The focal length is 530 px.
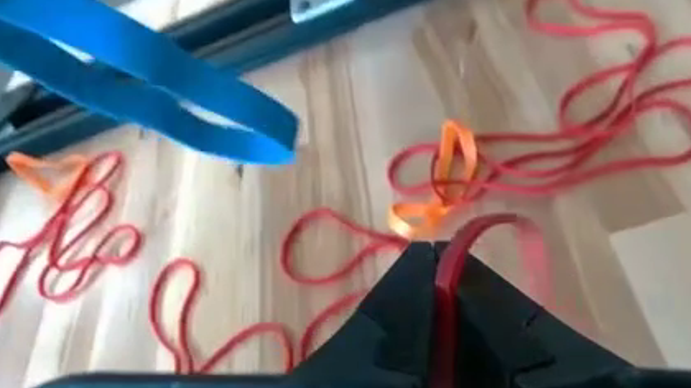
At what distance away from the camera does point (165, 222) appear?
331 mm

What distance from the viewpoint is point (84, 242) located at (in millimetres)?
351

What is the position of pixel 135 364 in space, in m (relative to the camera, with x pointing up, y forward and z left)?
(-0.086, 0.280, 0.105)

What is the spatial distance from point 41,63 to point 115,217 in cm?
19.7

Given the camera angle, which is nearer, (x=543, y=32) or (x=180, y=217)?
(x=543, y=32)

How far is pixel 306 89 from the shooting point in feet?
1.131

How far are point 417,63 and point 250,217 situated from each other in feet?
0.437

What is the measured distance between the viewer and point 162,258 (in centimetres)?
31.5

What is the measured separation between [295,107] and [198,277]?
119mm

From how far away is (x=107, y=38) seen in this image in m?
0.151

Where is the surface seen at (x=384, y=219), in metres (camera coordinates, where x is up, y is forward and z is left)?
(-0.012, 0.265, -0.020)

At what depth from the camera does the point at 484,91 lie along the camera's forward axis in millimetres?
283

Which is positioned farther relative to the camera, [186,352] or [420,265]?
[186,352]

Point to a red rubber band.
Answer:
(451, 252)

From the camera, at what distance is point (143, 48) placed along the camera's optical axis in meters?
0.157

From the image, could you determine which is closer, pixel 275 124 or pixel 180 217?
pixel 275 124

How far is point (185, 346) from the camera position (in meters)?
0.271

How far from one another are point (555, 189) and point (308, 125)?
0.154 metres
